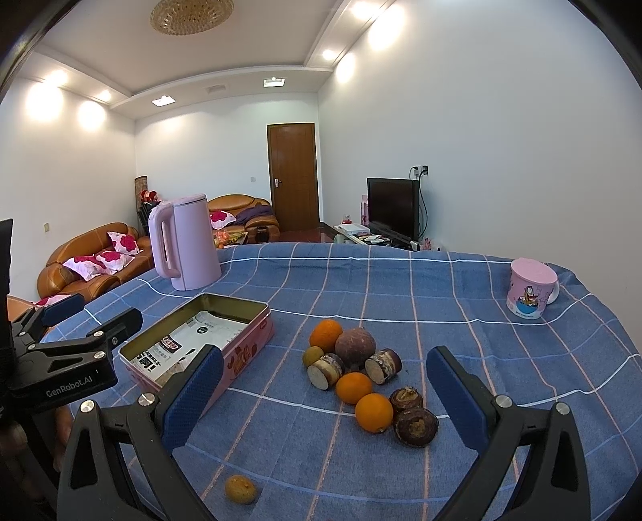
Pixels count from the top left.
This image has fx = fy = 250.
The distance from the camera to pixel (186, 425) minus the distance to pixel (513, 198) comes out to -844 millimeters.
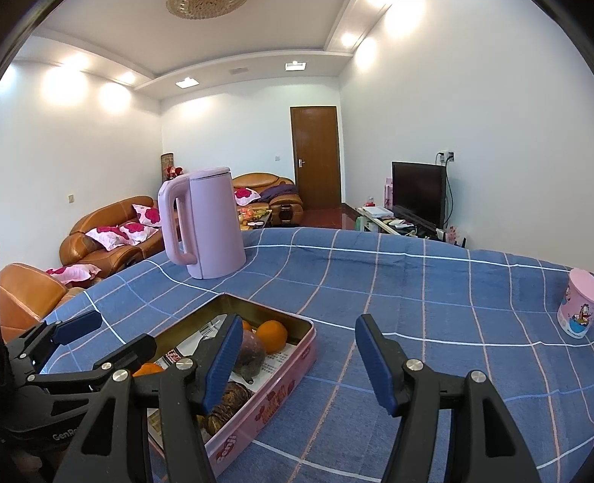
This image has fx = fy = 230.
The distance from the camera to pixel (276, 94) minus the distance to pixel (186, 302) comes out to 3388 millimeters.
